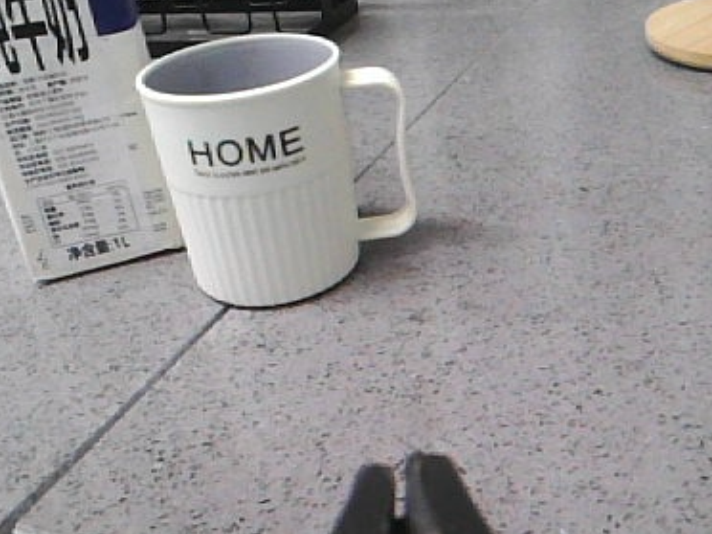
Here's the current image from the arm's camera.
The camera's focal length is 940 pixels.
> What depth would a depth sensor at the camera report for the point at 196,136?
14.2 inches.
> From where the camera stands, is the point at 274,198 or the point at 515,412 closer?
The point at 515,412.
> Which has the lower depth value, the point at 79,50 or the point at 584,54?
The point at 79,50.
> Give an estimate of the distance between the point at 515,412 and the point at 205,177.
5.9 inches.
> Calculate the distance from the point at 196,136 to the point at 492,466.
6.5 inches.
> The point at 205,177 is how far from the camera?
14.6 inches.
